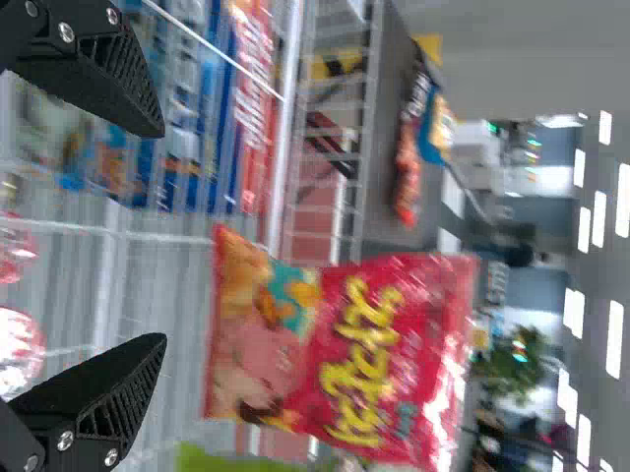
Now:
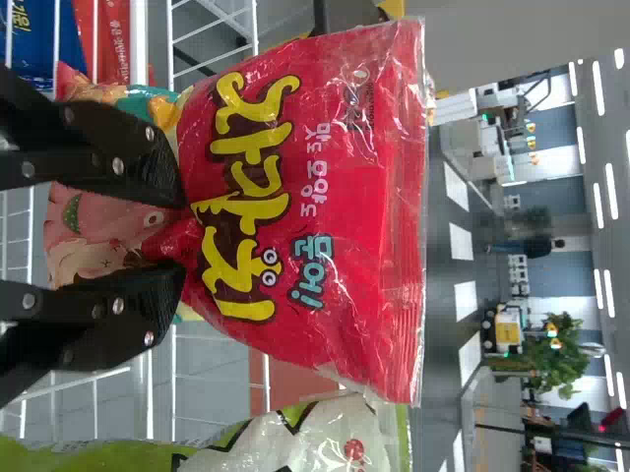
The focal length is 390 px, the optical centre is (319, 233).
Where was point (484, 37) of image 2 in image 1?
[506, 81]
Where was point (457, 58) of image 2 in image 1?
[477, 93]
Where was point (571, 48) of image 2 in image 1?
[582, 102]
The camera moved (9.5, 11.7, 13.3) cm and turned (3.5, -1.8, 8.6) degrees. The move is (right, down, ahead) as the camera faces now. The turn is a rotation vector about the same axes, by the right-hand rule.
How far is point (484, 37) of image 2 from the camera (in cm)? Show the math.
Match in image 1: (506, 81)
Lens distortion: small
With the camera's turn undone = (506, 81) rotated by (-3.5, 1.8, -8.6) degrees = (494, 79)
Parallax in y = 79 - 37 = 42 px
Pixels from centre = 79 - 233 = -154 px
Depth = (focal length * move down - pixels from centre * move ahead) / parallax = (390 * 11.7 - (-154) * 13.3) / 42 = (4563 - (-2048.2)) / 42 = 6611.2 / 42 = 157.4 cm
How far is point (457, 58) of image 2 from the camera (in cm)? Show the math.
Match in image 1: (477, 93)
Lens distortion: small
With the camera's turn undone = (477, 93) rotated by (-3.5, 1.8, -8.6) degrees = (467, 95)
Parallax in y = 95 - 58 = 37 px
Pixels from centre = 95 - 233 = -138 px
Depth = (focal length * move down - pixels from centre * move ahead) / parallax = (390 * 11.7 - (-138) * 13.3) / 37 = (4563 - (-1835.4)) / 37 = 6398.4 / 37 = 172.9 cm
